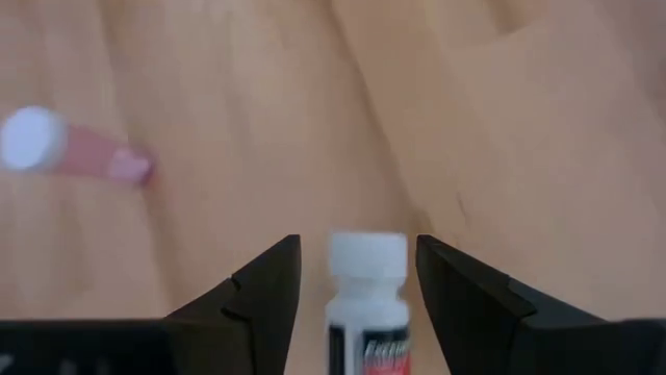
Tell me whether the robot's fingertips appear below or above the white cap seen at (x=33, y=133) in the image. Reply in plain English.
In the image, the robot's fingertips are below the white cap seen at (x=33, y=133).
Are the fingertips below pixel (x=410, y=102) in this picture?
Yes.
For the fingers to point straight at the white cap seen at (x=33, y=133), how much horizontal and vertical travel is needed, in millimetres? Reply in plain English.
About 131 millimeters left and 30 millimeters up.
